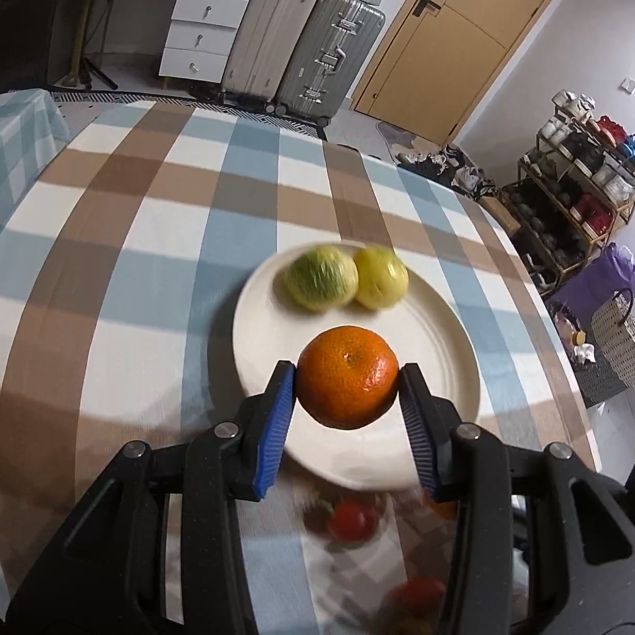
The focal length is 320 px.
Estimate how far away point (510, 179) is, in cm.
208.0
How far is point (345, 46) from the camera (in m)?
1.339
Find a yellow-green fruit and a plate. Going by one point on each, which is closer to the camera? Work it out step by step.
Yellow-green fruit: pixel (382, 273), depth ≈ 26.5 cm
Plate: pixel (371, 456), depth ≈ 20.8 cm
Compare the depths: 20.8 < 26.5
Closer: plate
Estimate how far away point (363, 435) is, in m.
0.218
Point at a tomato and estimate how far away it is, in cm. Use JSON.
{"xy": [354, 522], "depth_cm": 15.1}
